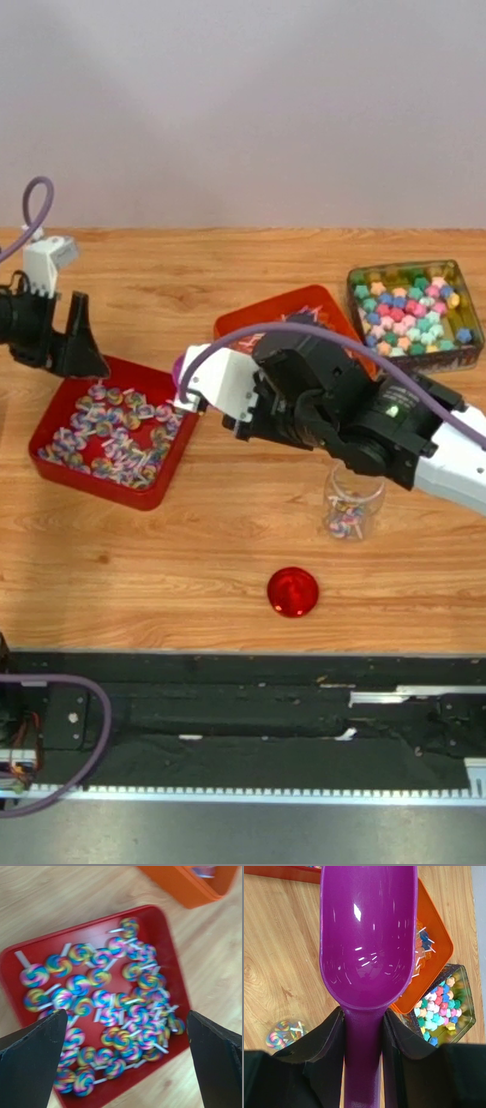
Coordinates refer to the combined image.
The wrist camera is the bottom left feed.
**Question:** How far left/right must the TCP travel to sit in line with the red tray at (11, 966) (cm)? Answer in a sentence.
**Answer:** Centering the tool tip on the red tray at (11, 966) calls for a sideways translation of 12.4 centimeters to the left.

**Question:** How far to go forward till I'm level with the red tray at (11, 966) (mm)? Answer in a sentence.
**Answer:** Looking down the gripper's axis, the fingertips are behind the red tray at (11, 966) by 85 millimeters.

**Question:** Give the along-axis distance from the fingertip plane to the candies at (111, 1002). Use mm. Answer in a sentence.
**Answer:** The along-axis distance from the fingertips to the candies at (111, 1002) works out to 85 millimeters.

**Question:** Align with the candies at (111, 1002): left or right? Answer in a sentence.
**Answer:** Measured against the claw, the candies at (111, 1002) lies left.

